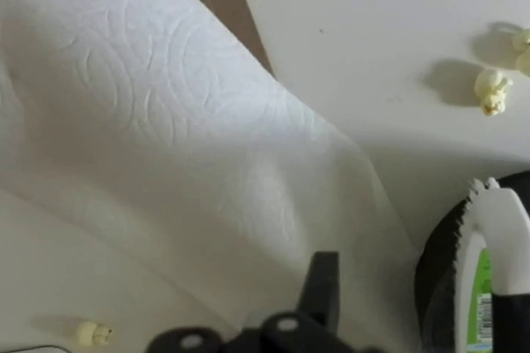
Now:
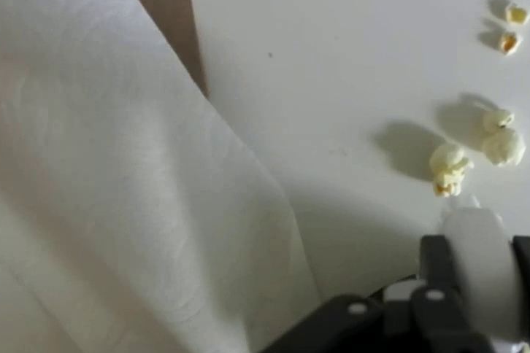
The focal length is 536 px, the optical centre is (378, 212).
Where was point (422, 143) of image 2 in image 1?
[464, 74]
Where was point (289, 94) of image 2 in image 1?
[344, 60]
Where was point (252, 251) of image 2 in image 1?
[342, 199]
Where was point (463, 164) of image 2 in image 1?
[504, 83]
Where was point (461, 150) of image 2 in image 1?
[499, 72]
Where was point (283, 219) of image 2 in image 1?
[361, 168]
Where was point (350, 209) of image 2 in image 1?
[414, 146]
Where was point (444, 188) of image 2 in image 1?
[492, 108]
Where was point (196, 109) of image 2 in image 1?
[273, 91]
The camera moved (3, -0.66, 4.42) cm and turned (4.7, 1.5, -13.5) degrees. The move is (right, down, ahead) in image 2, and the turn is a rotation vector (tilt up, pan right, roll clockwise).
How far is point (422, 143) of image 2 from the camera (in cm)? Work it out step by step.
Same point in image 1: (464, 74)
Lens distortion: small
Corrected for the turn = (464, 74) rotated by (-4.7, -1.5, 13.5) degrees = (473, 142)
Shift in x = 473 - 422 = 51 px
Pixels from centre = 473 - 378 = 95 px
Depth = (focal length · move right - pixels from centre · move ahead) / shift = (536 · 3 - 95 · 4.42) / 51 = (1608 - 419.9) / 51 = 1188.1 / 51 = 23.3 cm
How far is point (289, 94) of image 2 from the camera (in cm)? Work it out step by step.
Same point in image 1: (344, 60)
Lens distortion: small
Corrected for the turn = (344, 60) rotated by (-4.7, -1.5, 13.5) degrees = (362, 101)
Shift in x = 362 - 289 = 73 px
Pixels from centre = 362 - 378 = -16 px
Depth = (focal length · move right - pixels from centre · move ahead) / shift = (536 · 3 - (-16) · 4.42) / 73 = (1608 - (-70.72)) / 73 = 1678.72 / 73 = 23.0 cm
